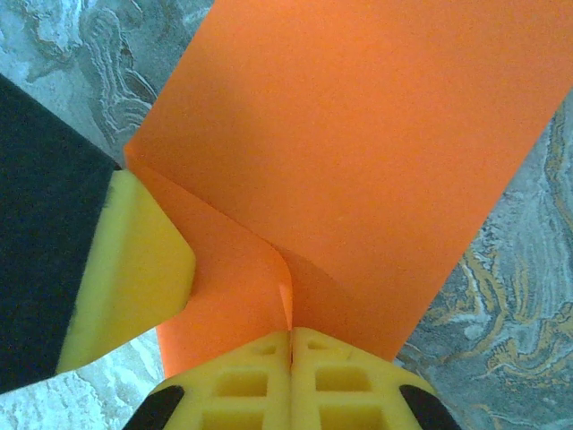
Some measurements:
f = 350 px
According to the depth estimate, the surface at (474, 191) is 9.0 centimeters from the camera.
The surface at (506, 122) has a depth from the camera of 8.9 centimeters.
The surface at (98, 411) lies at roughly 10.6 centimeters from the camera.
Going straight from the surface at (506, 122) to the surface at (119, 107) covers 11.3 centimeters.
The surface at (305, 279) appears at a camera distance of 9.6 centimeters.
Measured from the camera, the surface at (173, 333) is 10.0 centimeters away.
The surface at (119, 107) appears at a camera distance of 11.1 centimeters.
